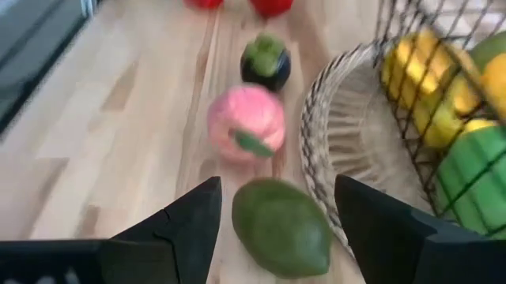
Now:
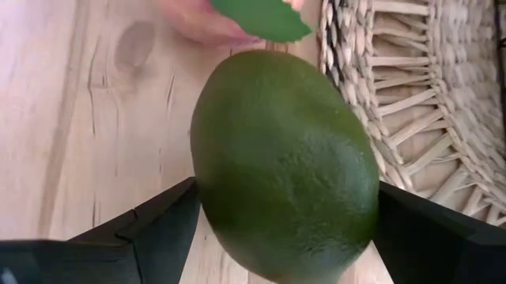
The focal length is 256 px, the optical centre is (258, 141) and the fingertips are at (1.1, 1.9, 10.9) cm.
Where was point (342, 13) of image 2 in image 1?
[309, 139]
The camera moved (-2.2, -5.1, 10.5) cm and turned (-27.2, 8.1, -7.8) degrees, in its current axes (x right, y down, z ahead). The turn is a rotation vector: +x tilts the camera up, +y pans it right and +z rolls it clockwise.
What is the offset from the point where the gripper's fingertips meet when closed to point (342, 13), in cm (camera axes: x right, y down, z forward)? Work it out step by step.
Same point in image 1: (309, 139)
Lens distortion: small
Without the rotation = (309, 139) rotated by (27.2, -8.1, 7.8) degrees = (284, 14)
Parallax in x = 284 − 342 = -58 px
Pixels from centre = 284 − 258 = 26 px
Depth = (focal length × move right − pixels from centre × move ahead) / parallax = (256 × (-2.2) − 26 × 10.5) / (-58) = (-563.2 − 273) / (-58) = -836.2 / (-58) = 14.4 cm
Right of the camera = (x − centre x) × depth / focal length = (342 − 258) × 14.4 / 256 = 4.7 cm
Down from the camera = (y − centre y) × depth / focal length = (13 − 141) × 14.4 / 256 = -7.2 cm
Offset = (right, down, depth) − fingertips = (4.7, -7.2, 14.4) − (1.1, 1.9, 10.9) = (3.6, -9.1, 3.5) cm
Is that point where the fingertips would close? no
